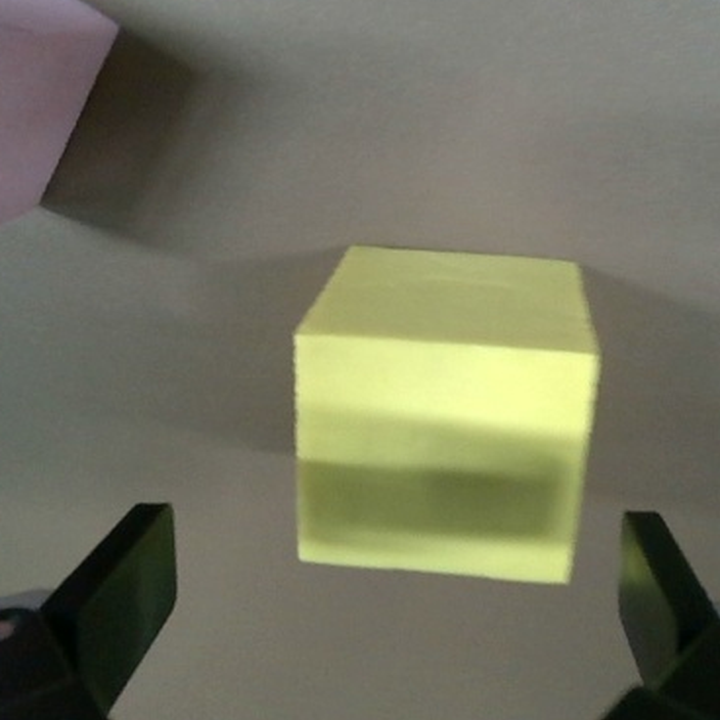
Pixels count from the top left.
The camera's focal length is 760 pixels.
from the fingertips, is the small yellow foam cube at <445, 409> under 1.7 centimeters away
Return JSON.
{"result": false}

